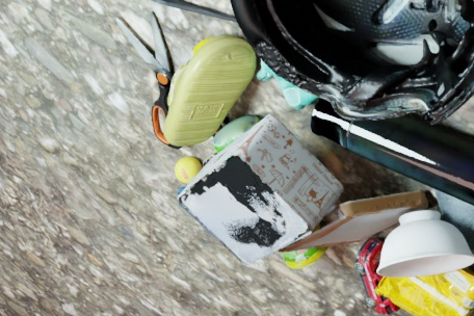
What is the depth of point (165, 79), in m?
1.304
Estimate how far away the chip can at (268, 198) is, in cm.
128.9
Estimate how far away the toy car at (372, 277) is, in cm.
129.0
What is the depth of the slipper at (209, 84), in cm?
120.8
